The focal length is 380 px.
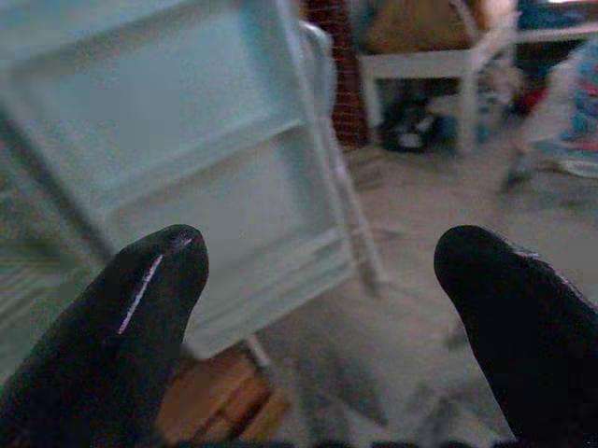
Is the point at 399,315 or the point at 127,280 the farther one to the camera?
the point at 399,315

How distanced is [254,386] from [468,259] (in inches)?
34.44

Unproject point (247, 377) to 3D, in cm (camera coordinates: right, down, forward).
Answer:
(-11.9, 34.6, 86.5)

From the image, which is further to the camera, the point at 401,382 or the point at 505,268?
the point at 401,382

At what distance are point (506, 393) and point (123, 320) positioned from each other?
3.01 inches

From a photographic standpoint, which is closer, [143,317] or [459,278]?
[143,317]

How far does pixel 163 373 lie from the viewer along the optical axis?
0.08 m

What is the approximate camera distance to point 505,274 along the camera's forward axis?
0.249 ft

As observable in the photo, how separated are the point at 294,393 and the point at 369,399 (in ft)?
0.57

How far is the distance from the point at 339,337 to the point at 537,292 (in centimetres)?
94.7

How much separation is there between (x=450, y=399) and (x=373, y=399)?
0.16 m

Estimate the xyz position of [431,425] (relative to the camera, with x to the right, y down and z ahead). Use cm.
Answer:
(27.2, 41.6, 78.9)

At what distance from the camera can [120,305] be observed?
6.5 cm

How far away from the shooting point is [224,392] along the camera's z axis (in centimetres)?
83.9

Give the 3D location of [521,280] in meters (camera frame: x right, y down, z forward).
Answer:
(0.042, 0.011, 0.071)

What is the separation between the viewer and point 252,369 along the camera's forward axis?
901 millimetres

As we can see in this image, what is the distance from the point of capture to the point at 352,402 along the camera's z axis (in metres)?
0.85

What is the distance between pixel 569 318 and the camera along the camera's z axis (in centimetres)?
6.5

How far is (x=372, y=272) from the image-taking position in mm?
1113

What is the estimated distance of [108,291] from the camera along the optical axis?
0.07m

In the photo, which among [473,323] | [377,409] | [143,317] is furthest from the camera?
[377,409]

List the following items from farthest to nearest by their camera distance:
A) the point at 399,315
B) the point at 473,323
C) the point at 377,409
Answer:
the point at 399,315
the point at 377,409
the point at 473,323
